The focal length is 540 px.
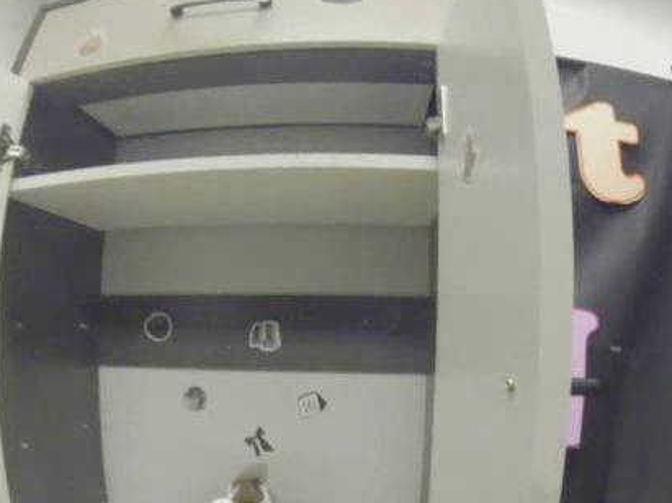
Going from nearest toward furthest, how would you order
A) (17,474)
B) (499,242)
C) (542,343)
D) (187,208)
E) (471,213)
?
(542,343) → (499,242) → (471,213) → (17,474) → (187,208)

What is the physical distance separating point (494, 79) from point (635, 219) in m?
0.863

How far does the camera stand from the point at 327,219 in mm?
672

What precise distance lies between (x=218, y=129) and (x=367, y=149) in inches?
8.74

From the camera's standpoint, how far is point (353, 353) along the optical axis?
651mm

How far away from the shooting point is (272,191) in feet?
1.844

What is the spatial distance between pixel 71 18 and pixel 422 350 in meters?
0.685

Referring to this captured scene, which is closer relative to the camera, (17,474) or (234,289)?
(17,474)

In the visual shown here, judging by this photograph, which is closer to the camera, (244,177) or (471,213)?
(471,213)

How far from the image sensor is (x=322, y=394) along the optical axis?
641mm

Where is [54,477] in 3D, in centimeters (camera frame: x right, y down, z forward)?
(-35.3, 28.8, 51.6)

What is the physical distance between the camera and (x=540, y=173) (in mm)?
203

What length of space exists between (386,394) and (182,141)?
1.678 feet

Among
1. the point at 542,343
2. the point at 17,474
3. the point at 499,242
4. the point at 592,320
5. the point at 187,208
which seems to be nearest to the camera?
the point at 542,343

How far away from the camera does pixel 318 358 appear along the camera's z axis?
0.653 meters

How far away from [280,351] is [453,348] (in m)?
0.347

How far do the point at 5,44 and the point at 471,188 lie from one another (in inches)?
24.42

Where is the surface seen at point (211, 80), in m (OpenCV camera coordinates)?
(-0.148, -0.241, 0.596)

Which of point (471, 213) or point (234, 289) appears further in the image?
point (234, 289)

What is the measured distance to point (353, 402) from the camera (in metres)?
0.636

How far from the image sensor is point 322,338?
659 mm

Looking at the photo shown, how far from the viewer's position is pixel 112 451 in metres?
0.636

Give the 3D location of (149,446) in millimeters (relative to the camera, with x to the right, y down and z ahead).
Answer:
(-261, 289, 636)
